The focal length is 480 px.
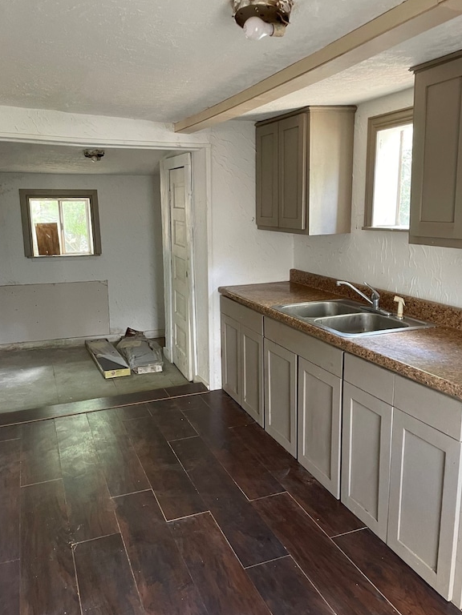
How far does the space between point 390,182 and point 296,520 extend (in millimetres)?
2050

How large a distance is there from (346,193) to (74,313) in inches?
149

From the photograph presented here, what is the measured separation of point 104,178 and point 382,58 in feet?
13.9

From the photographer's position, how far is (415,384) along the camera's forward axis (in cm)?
186

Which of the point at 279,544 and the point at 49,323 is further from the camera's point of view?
the point at 49,323

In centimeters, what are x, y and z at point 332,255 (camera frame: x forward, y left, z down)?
(350, -75, -38)

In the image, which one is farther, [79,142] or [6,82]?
[79,142]

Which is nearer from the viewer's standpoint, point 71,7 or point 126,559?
point 71,7

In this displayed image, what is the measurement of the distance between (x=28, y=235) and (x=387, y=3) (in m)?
4.92

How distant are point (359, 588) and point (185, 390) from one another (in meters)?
2.35

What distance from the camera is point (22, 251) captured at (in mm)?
5514

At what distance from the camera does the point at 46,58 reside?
2022 mm

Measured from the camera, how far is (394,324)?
267cm

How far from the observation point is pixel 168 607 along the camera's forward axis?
6.16 ft

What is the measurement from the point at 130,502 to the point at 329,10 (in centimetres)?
239

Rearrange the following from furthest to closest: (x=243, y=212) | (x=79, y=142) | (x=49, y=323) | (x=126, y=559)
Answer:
1. (x=49, y=323)
2. (x=243, y=212)
3. (x=79, y=142)
4. (x=126, y=559)

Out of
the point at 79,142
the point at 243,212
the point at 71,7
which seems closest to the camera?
the point at 71,7

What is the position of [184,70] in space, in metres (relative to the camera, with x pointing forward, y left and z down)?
(2.17, 0.22, -1.09)

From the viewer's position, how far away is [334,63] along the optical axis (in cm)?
189

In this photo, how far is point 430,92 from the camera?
2.07 meters

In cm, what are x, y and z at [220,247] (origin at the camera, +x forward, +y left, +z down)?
(381, 8, -49)

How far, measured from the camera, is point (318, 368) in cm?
252

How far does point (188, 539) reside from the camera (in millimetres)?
2251
